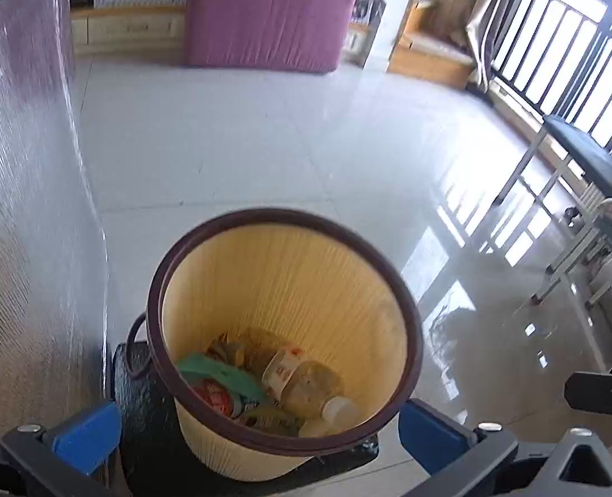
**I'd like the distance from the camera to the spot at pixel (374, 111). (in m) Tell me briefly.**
That's 1.86 m.

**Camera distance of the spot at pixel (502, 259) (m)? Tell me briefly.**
It's roughly 1.39 m from the lens.

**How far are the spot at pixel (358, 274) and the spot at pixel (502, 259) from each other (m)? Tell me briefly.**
Around 1.14 m.

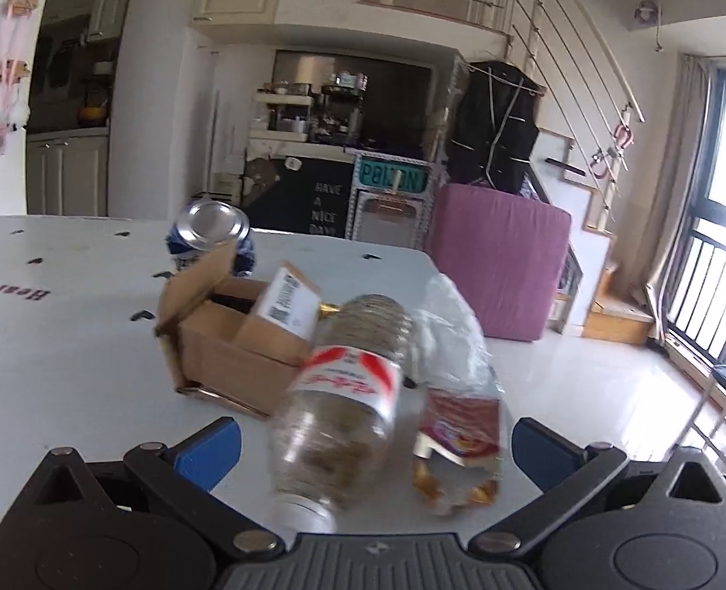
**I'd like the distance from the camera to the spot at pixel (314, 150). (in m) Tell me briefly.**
That's 2.11 m.

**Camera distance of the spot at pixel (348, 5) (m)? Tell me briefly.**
It's roughly 1.71 m from the lens.

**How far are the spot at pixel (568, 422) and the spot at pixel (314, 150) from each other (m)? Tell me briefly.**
Around 1.83 m.

